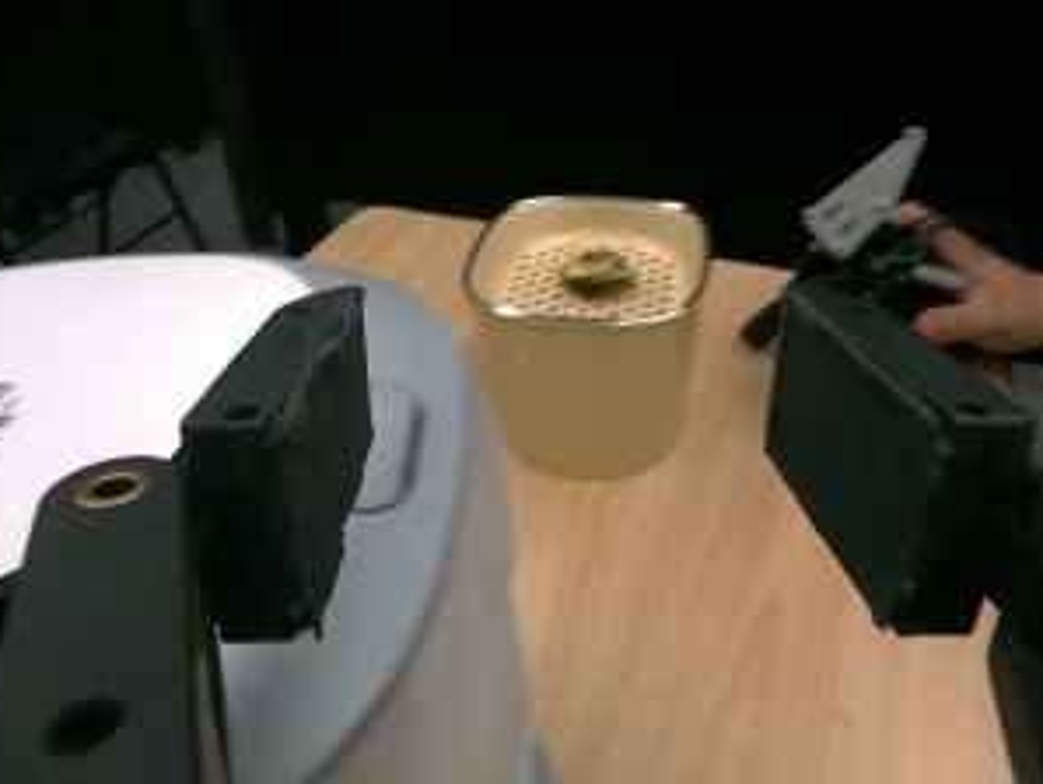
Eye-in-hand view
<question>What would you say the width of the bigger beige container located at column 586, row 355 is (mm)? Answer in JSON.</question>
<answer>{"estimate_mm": 120}</answer>
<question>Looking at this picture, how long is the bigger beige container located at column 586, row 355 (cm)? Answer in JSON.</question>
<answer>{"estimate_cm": 18.7}</answer>
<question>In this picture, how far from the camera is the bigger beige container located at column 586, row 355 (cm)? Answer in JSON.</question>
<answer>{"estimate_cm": 41.9}</answer>
